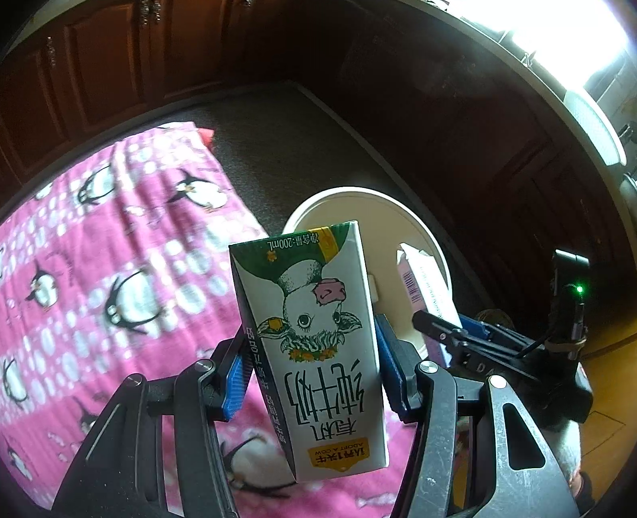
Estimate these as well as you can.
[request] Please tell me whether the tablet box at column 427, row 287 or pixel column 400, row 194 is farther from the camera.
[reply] pixel column 400, row 194
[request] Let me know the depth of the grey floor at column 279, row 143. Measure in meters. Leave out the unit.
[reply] 1.02
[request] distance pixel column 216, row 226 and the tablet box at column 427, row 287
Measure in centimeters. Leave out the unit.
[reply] 19
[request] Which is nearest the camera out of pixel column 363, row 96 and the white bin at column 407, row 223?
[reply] white bin at column 407, row 223
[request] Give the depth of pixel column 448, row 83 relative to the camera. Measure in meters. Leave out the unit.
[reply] 0.63
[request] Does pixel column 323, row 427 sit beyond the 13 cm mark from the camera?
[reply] no
